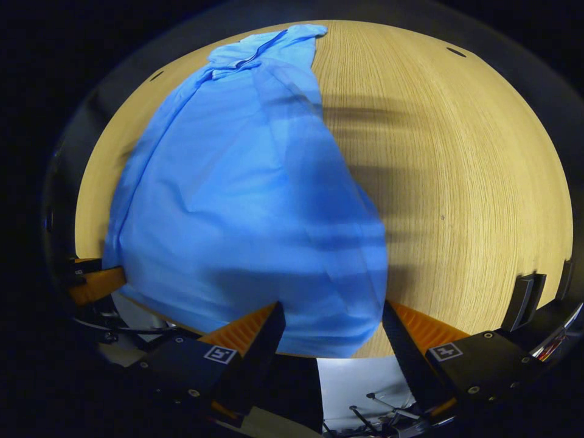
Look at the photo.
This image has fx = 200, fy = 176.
depth diff the spot at x=427, y=262 - the spot at x=402, y=322: 20 mm
the spot at x=281, y=261 to the spot at x=315, y=298 straight line: 38 mm
the spot at x=401, y=281 depth: 114 mm
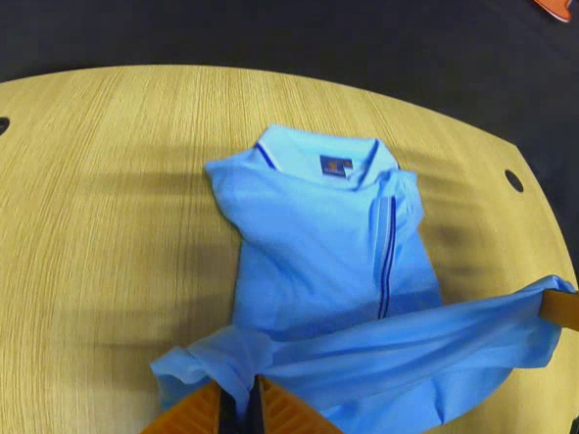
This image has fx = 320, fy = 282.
the spot at x=304, y=152 to the spot at x=85, y=423 straight line: 364 mm
the spot at x=304, y=152 depth: 345 mm
